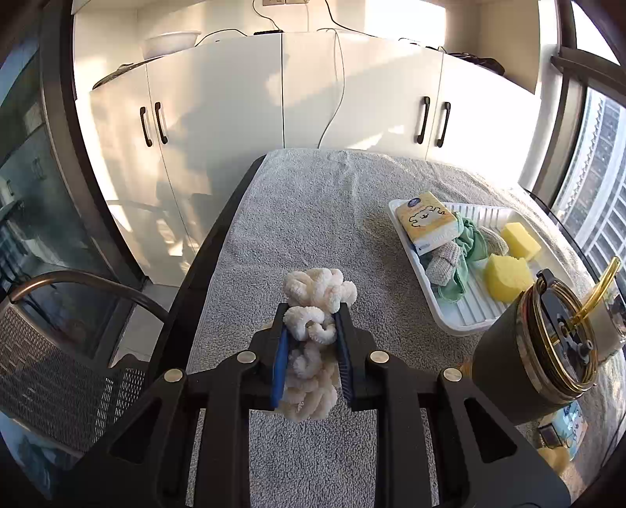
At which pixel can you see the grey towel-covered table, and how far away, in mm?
(313, 218), 315 mm

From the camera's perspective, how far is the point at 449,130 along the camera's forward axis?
50.8 cm

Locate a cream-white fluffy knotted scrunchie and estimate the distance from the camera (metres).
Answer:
[315, 308], 0.107 metres

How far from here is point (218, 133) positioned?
1.823ft

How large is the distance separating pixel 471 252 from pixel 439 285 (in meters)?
0.076

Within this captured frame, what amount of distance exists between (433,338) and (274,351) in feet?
0.559

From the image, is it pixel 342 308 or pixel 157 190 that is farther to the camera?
pixel 157 190

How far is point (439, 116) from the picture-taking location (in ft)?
1.594

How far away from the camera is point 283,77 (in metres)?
0.456

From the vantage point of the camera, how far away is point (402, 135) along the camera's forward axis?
1.767ft

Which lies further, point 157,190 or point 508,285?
point 157,190

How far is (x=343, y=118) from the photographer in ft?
1.722

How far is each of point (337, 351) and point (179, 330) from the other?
0.169 meters

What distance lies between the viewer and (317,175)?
1.341 ft

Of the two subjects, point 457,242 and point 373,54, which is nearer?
point 457,242

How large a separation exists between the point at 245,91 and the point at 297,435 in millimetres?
639

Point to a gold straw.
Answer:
(596, 295)

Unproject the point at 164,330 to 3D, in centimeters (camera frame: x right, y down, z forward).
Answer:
(-14.2, 7.8, 19.4)

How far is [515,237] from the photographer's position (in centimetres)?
25.9

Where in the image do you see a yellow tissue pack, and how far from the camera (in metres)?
(429,224), 0.227 metres

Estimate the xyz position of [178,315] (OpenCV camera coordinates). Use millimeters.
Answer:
(-131, 65, 207)
